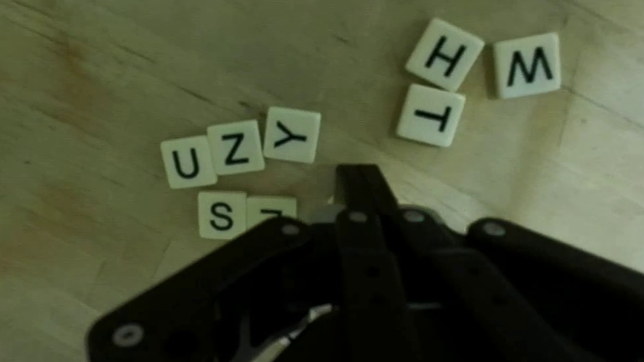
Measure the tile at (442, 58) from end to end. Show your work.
Physical span: about 1.9 cm
Edges: (429, 82), (460, 28)
Span in pixels = sqrt((460 - 429)^2 + (82 - 28)^2) = 62 px
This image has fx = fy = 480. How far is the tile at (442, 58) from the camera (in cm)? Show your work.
Distance = focal length * physical span / span in pixels = 480 * 1.9 / 62 = 14.7 cm
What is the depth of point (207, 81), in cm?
17.5
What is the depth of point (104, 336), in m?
0.085
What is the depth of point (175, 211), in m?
0.190
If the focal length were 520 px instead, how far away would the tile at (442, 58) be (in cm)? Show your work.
Distance = focal length * physical span / span in pixels = 520 * 1.9 / 62 = 15.9 cm
